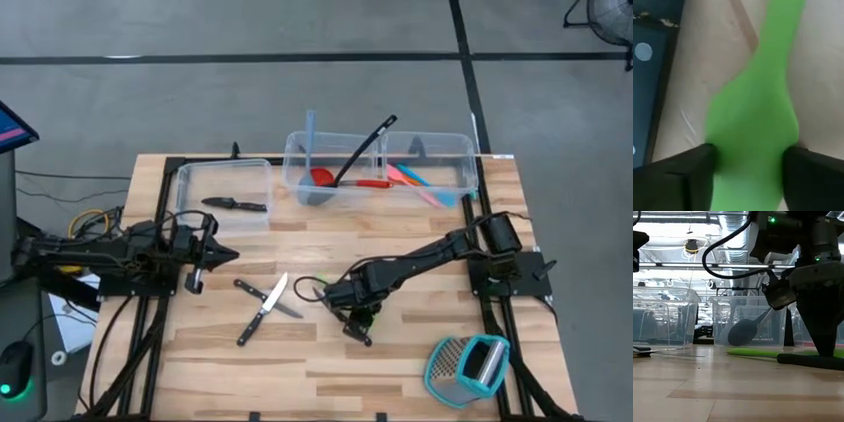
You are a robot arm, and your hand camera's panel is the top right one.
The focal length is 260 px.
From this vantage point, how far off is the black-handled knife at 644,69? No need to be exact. Approximately 83 millimeters
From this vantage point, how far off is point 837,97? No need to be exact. Approximately 84 millimeters
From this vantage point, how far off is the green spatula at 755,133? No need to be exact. Approximately 90 millimeters
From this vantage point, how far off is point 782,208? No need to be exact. Approximately 107 millimeters
